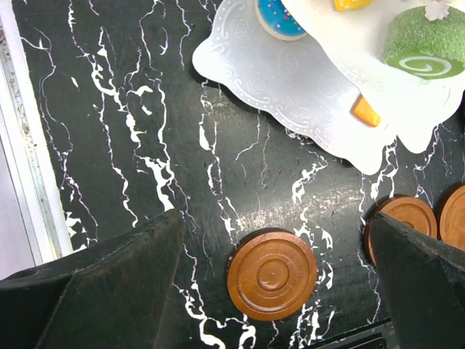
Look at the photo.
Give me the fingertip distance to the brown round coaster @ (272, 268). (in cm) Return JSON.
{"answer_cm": 24.4}
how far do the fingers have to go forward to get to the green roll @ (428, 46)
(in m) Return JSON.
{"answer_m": 0.124}
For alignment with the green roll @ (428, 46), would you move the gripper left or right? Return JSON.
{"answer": "right"}
